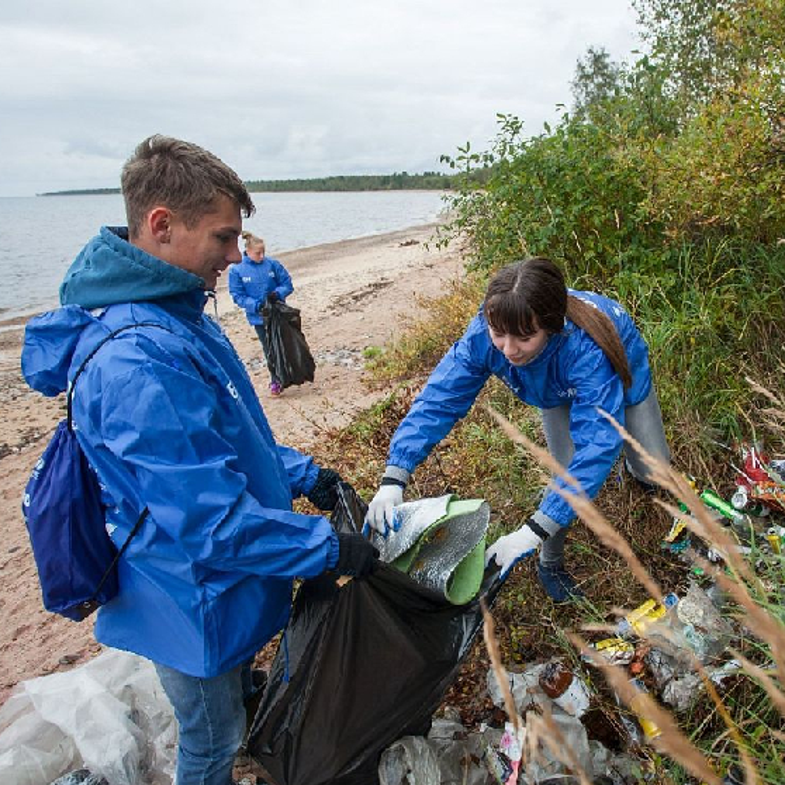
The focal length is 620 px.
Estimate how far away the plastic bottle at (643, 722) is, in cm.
191.0
